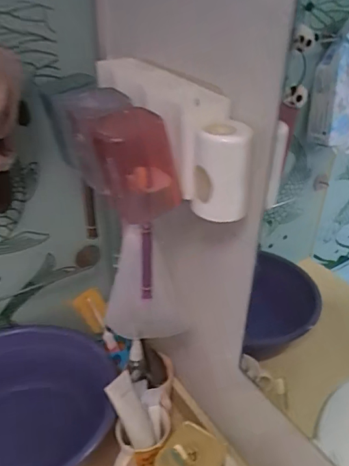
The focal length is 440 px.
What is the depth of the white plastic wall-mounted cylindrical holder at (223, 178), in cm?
47.3
